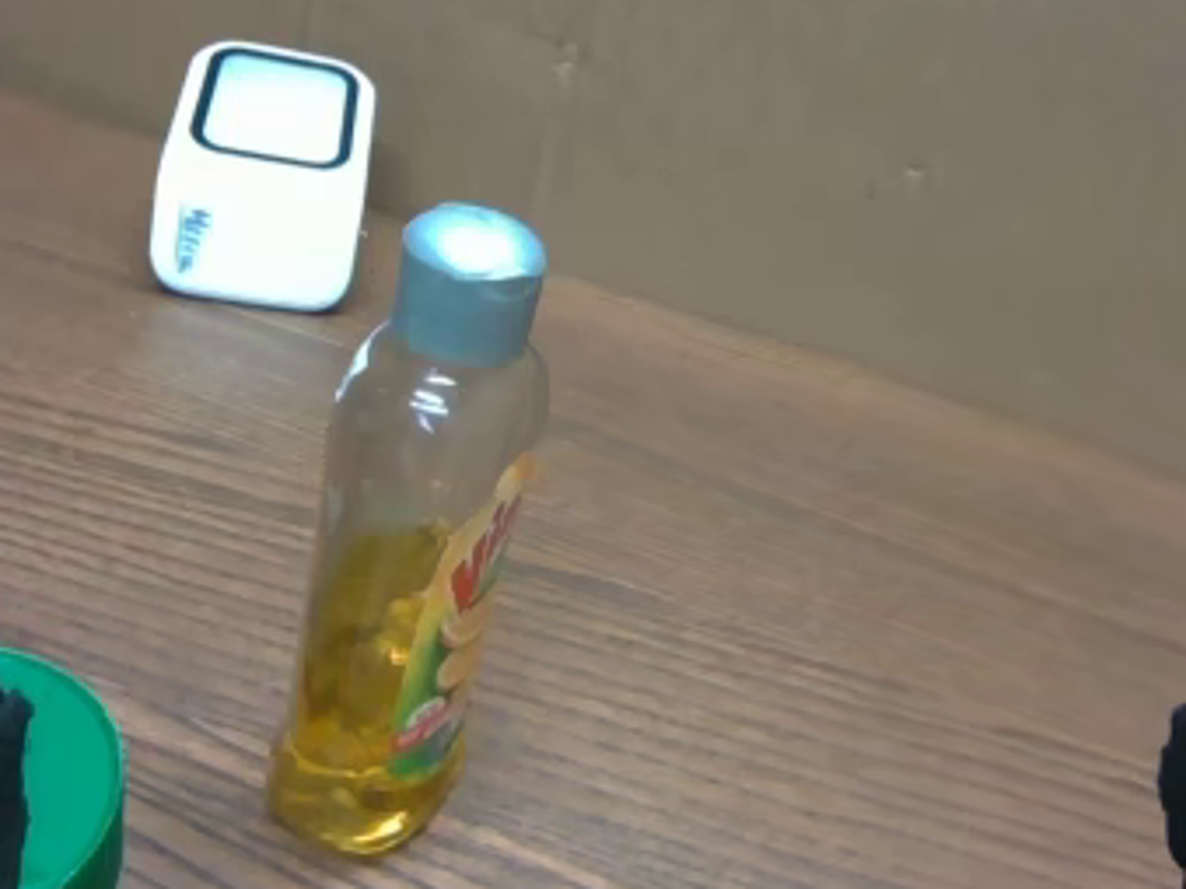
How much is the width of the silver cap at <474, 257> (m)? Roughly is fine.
0.03

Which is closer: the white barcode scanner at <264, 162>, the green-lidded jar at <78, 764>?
green-lidded jar

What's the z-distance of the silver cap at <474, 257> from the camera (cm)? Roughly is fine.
23

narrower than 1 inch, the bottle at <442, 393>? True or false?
False.

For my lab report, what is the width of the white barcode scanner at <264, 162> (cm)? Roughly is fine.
9

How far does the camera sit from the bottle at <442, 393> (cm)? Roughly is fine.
24

